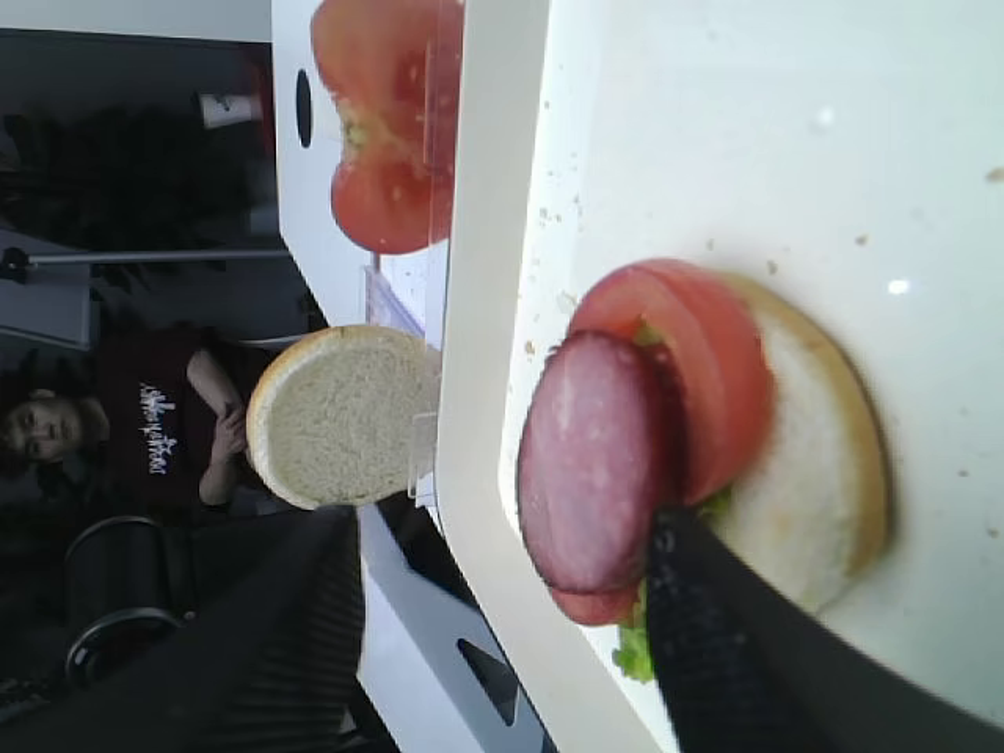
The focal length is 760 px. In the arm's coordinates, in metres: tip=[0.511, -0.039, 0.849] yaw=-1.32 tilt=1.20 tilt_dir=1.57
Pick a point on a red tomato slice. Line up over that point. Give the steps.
Red tomato slice: at (709, 333)
Where the gripper would land: (790, 518)
Error right in the image ≈ -0.011 m
Error up in the image ≈ 0.033 m
Image right, in the arm's axes = (cos(yaw), sin(yaw)) = (cos(-1.32), sin(-1.32)) = (0.248, -0.969)
Image up, in the arm's axes = (-sin(yaw), cos(yaw)) = (0.969, 0.248)
Move = error right * image right + error up * image up = -0.011 * (0.248, -0.969) + 0.033 * (0.969, 0.248) = (0.029, 0.019) m
Goal = tip + move = (0.511, -0.039) + (0.029, 0.019) = (0.540, -0.020) m
Distance to move = sqrt(0.029^2 + 0.019^2) = 0.035 m
Lined up to begin with (within 0.02 m)? 0.035 >= 0.02, so no
